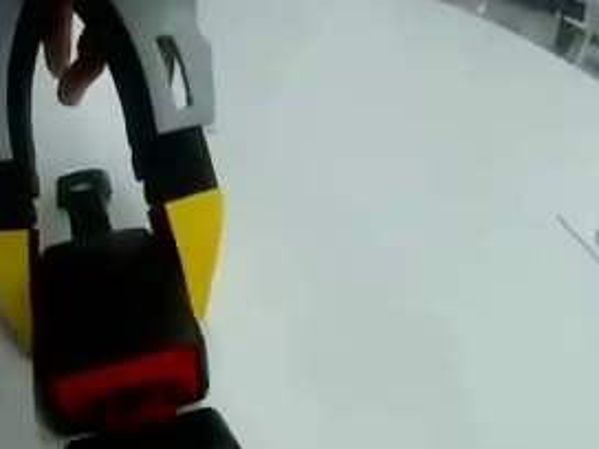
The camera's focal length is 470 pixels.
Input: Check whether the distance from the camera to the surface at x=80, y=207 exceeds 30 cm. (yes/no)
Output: No
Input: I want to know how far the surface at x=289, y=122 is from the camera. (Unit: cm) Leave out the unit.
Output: 33.0
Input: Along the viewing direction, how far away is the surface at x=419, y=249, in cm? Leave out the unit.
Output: 23.2
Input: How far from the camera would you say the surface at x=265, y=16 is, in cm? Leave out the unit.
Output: 60.8
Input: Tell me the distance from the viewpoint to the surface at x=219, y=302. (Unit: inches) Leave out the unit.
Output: 7.1
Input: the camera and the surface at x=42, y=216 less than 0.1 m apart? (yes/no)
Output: No
